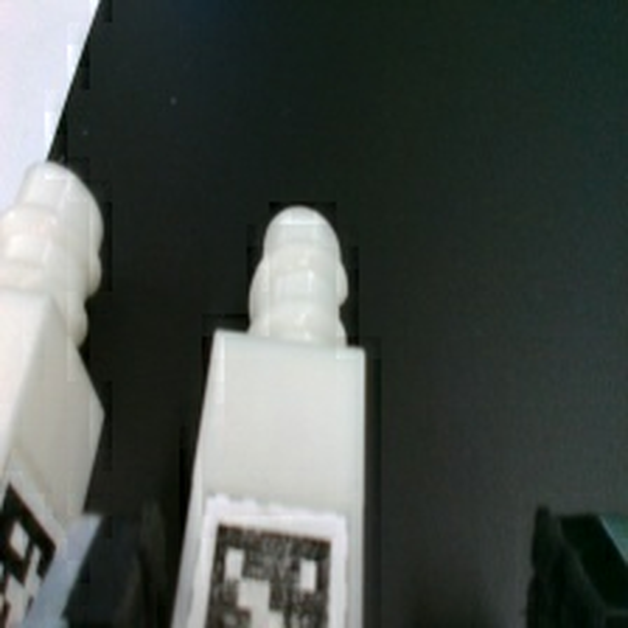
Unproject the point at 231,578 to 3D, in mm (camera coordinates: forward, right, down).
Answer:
(73, -14, 25)

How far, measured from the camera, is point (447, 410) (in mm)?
118

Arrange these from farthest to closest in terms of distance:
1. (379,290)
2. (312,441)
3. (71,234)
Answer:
(379,290) → (71,234) → (312,441)

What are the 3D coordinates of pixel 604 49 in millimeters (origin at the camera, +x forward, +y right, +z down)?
(171, 110, -57)

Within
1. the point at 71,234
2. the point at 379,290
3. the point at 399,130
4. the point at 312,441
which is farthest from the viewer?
the point at 399,130

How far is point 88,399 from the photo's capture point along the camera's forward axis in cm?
10.6

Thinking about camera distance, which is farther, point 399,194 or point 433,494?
point 399,194

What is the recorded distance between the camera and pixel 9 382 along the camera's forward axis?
8.4 cm

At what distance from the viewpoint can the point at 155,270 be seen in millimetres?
131

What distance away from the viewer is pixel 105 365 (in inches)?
4.71

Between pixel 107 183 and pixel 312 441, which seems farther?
pixel 107 183

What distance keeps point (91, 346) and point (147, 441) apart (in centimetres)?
2.4

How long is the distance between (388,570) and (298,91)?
0.324 feet

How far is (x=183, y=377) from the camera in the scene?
11.9 cm

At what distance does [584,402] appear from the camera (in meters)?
0.119

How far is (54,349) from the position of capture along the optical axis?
92 millimetres

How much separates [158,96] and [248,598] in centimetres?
11.7

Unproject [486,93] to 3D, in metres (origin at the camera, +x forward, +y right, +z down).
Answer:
(0.160, 0.061, -0.044)

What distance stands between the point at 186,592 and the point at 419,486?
60mm

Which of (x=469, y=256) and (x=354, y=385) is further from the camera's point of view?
(x=469, y=256)

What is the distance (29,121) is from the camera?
0.150 meters

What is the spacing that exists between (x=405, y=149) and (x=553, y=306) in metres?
0.053

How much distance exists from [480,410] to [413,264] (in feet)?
0.102
